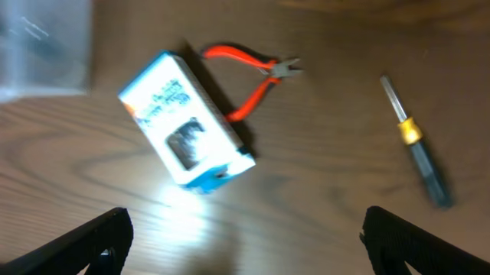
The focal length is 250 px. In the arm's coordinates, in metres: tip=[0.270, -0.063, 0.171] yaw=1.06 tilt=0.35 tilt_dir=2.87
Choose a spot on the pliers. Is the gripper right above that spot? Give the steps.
Pliers: at (278, 69)
Spot straight below the gripper: (257, 152)
Gap right in the image ≈ 0.021 m
Gap up in the image ≈ 0.089 m
Image right, in the arm's axes = (cos(yaw), sin(yaw)) = (cos(1.06), sin(1.06)) = (0.489, 0.872)
Image up, in the arm's axes = (-sin(yaw), cos(yaw)) = (-0.872, 0.489)
Move = gap right × image right + gap up × image up = 0.021 × (0.489, 0.872) + 0.089 × (-0.872, 0.489) = (-0.067, 0.062) m
Goal = tip + move = (0.270, -0.063) + (-0.067, 0.062) = (0.203, -0.001) m
Distance to move = √((-0.067)² + 0.062²) = 0.091 m
Lined up (within 0.02 m)? 0.091 ≥ 0.02, so no
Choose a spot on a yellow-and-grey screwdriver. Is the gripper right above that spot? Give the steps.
Yellow-and-grey screwdriver: at (436, 186)
Spot straight below the gripper: (257, 152)
Gap right in the image ≈ 0.181 m
Gap up in the image ≈ -0.029 m
Image right, in the arm's axes = (cos(yaw), sin(yaw)) = (cos(1.06), sin(1.06)) = (0.489, 0.872)
Image up, in the arm's axes = (-sin(yaw), cos(yaw)) = (-0.872, 0.489)
Move = gap right × image right + gap up × image up = 0.181 × (0.489, 0.872) + (-0.029) × (-0.872, 0.489) = (0.114, 0.144) m
Goal = tip + move = (0.270, -0.063) + (0.114, 0.144) = (0.384, 0.081) m
Distance to move = √(0.114² + 0.144²) = 0.184 m
Lined up (within 0.02 m)? 0.184 ≥ 0.02, so no
